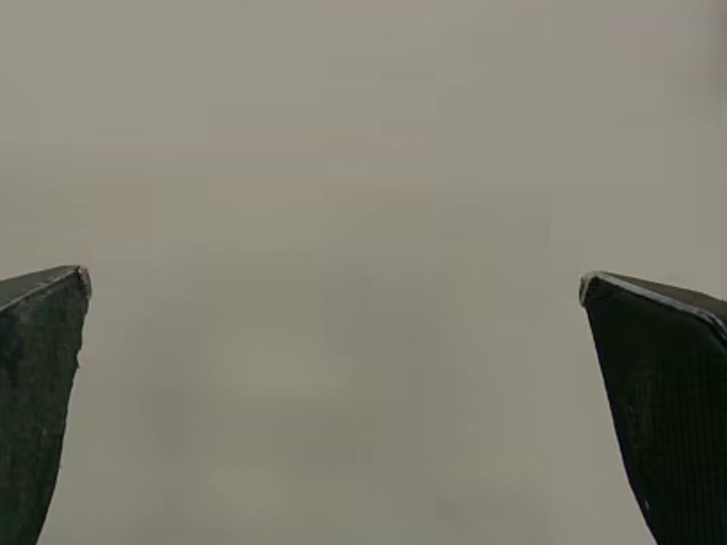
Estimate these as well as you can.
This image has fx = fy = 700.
depth of the point at (x=674, y=506):
7.6 cm.
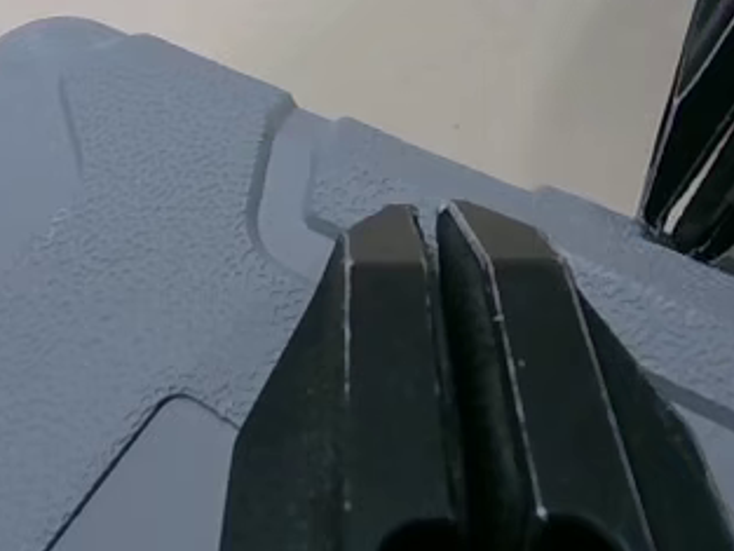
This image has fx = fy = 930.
depth of the point at (x=116, y=359):
9.9 cm.
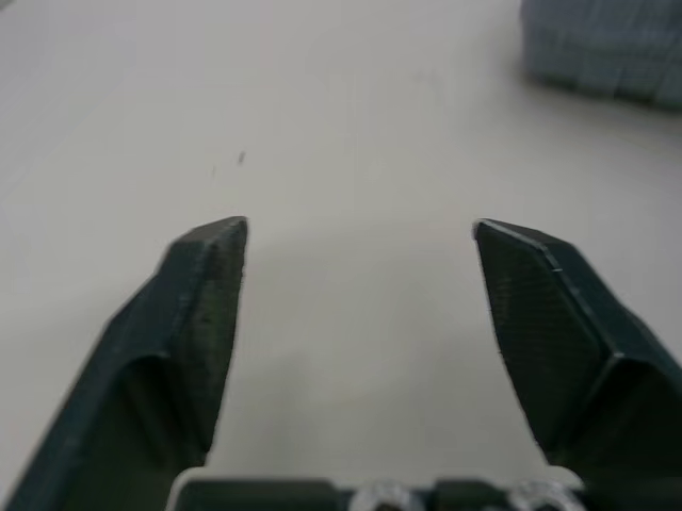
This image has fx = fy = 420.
depth of the point at (x=578, y=462):
6.6 cm.
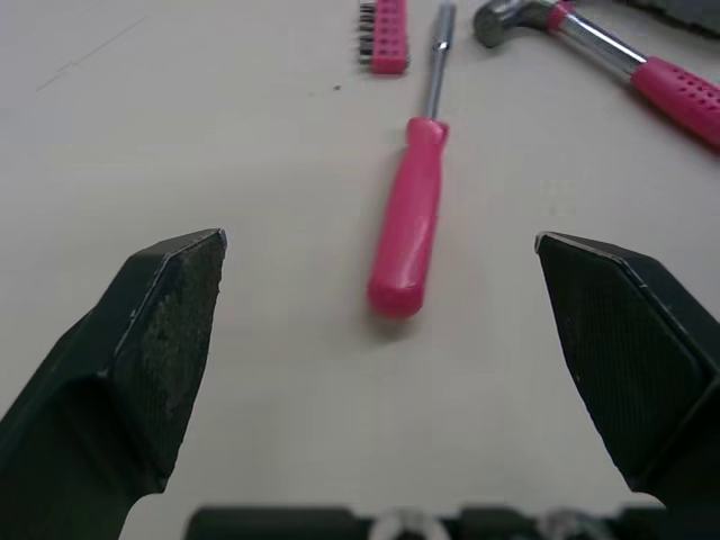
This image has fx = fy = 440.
depth of the point at (x=359, y=323):
16.4 cm.
